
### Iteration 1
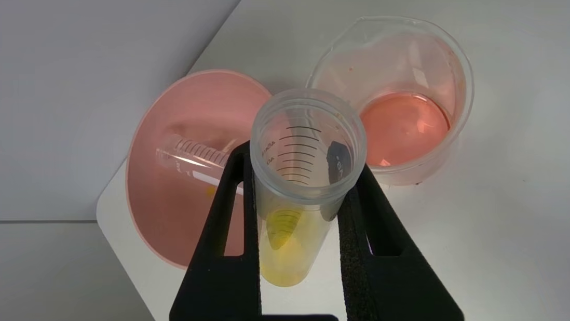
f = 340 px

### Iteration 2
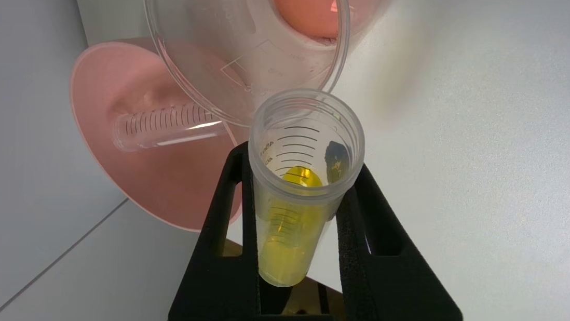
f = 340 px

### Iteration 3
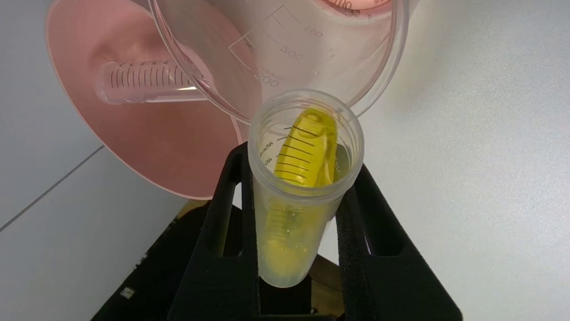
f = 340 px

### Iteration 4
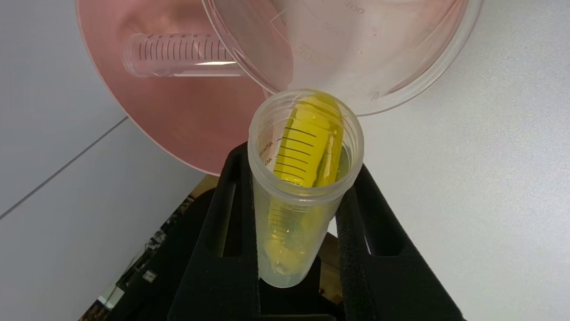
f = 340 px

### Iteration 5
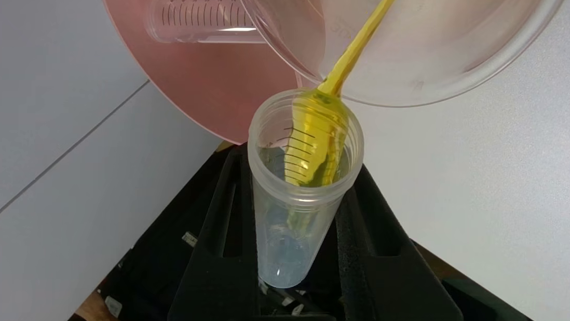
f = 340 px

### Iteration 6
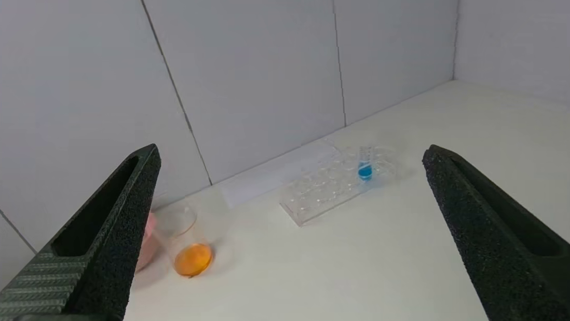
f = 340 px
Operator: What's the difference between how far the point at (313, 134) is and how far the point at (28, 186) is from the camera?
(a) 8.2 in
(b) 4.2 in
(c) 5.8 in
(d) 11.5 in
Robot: (d)
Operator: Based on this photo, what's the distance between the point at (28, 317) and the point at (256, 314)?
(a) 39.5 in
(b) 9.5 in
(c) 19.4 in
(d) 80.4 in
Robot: (c)
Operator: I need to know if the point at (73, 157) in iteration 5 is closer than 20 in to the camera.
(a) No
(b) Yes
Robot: (b)
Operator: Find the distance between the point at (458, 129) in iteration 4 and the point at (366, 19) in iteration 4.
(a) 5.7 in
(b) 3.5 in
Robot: (b)
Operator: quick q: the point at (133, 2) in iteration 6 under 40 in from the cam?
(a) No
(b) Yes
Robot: (b)
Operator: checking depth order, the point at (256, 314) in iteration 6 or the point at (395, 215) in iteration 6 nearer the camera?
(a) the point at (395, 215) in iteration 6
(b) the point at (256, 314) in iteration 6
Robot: (b)
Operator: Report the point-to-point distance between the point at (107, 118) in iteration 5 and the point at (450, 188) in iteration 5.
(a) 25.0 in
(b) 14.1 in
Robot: (b)
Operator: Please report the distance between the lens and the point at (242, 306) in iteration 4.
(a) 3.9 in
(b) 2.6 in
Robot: (b)
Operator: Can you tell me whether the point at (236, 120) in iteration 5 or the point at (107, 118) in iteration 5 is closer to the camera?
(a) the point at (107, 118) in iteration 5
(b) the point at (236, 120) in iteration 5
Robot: (b)
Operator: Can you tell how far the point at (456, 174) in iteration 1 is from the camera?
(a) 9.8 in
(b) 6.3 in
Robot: (a)
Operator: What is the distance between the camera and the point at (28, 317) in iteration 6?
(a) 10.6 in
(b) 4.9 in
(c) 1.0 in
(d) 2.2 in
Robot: (d)
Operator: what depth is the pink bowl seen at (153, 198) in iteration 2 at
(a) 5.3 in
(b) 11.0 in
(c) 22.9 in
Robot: (b)
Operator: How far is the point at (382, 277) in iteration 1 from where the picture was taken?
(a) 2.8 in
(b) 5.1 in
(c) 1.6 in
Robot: (a)
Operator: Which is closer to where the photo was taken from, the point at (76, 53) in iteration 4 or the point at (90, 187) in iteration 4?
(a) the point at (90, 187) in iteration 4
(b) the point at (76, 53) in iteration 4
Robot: (b)
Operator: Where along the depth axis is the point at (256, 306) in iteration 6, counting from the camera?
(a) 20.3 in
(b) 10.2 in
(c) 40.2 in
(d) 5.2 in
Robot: (a)
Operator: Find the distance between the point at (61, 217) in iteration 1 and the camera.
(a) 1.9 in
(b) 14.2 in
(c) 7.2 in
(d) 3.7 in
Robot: (b)
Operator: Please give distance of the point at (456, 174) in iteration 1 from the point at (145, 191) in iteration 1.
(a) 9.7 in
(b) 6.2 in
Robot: (a)
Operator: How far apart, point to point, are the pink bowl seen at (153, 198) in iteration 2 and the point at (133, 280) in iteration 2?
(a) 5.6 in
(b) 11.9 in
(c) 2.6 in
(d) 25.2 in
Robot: (b)
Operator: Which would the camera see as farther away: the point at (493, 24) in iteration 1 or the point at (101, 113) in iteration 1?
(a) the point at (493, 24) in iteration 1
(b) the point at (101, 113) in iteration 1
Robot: (b)
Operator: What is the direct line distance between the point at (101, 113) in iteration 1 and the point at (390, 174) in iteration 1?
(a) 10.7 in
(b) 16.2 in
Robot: (a)
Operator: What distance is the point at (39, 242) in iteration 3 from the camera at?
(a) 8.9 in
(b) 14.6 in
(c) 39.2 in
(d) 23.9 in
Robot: (b)
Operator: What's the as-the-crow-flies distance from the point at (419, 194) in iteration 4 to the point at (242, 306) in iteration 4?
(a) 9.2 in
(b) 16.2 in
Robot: (a)
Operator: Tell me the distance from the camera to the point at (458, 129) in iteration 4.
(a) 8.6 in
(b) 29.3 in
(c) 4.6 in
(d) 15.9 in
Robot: (a)
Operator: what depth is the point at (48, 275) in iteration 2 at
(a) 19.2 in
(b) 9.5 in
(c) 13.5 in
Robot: (c)
